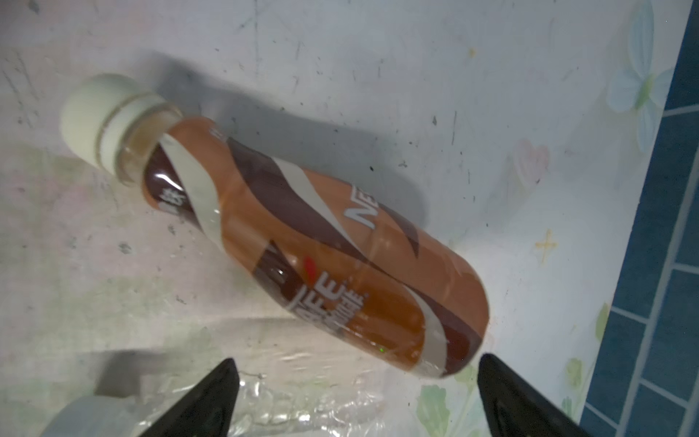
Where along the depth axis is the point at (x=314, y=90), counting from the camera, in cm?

approx. 12.6 centimeters

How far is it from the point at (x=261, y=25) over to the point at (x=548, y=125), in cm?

approx. 19.9 centimeters

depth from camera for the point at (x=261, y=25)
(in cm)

approx. 11.4 centimeters

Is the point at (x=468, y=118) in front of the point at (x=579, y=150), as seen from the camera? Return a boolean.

true

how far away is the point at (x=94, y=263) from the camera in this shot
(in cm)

approx. 10.7 centimeters

